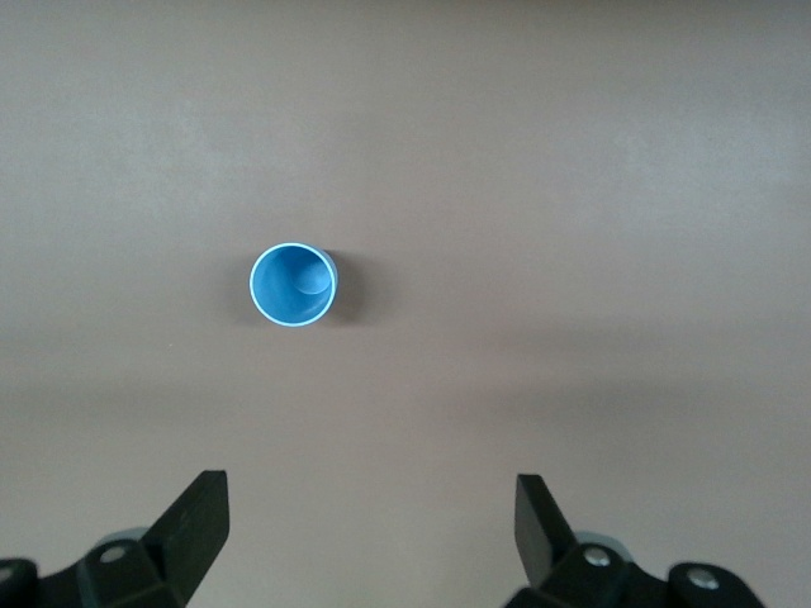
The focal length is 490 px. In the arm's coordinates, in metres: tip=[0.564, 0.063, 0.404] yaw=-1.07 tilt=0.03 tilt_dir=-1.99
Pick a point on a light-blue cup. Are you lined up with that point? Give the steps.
Light-blue cup: at (294, 278)
Where the gripper would land: (389, 308)
Offset right in the image ≈ -0.107 m
Offset up in the image ≈ 0.037 m
Image right, in the arm's axes = (cos(yaw), sin(yaw)) = (cos(-1.07), sin(-1.07)) = (0.480, -0.877)
Image up, in the arm's axes = (-sin(yaw), cos(yaw)) = (0.877, 0.480)
Move = offset right × image right + offset up × image up = -0.107 × (0.480, -0.877) + 0.037 × (0.877, 0.480) = (-0.019, 0.112) m
New position = tip + move = (0.564, 0.063) + (-0.019, 0.112) = (0.545, 0.175) m
Distance to move = √((-0.019)² + 0.112²) = 0.114 m
Lined up (within 0.02 m)? 0.114 ≥ 0.02, so no
